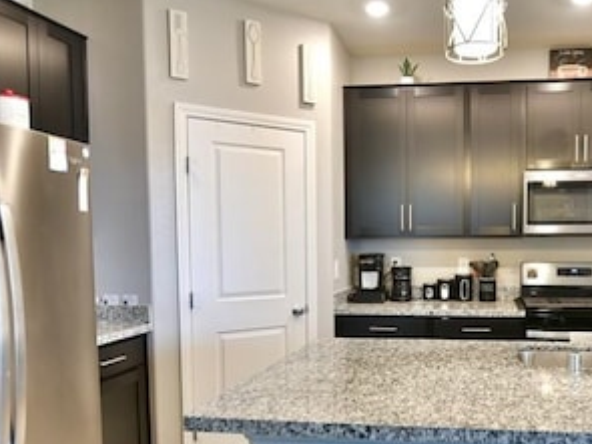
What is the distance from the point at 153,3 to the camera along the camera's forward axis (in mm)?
3441

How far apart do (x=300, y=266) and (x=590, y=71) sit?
92.9 inches

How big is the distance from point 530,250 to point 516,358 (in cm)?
233

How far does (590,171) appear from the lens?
364cm

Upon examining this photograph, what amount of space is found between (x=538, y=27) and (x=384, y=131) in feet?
3.97

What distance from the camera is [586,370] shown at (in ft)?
5.89

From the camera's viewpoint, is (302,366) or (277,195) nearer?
(302,366)

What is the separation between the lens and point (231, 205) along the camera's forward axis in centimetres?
357

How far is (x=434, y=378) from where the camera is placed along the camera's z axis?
175cm

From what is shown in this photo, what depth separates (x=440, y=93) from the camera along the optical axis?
405 cm

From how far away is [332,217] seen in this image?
3.96m

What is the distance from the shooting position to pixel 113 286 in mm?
3482

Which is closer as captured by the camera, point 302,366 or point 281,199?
point 302,366

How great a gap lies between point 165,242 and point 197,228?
18cm

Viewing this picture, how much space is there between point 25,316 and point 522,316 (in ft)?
8.78

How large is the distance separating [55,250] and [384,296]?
92.8 inches

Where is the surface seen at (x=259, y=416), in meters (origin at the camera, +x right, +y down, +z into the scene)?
(-0.08, 0.48, 1.47)

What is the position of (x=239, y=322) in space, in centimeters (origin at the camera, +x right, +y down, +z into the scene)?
(-31, 60, 357)

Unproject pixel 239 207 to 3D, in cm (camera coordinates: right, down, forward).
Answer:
(-30, -7, 360)

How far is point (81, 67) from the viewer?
3.48 m
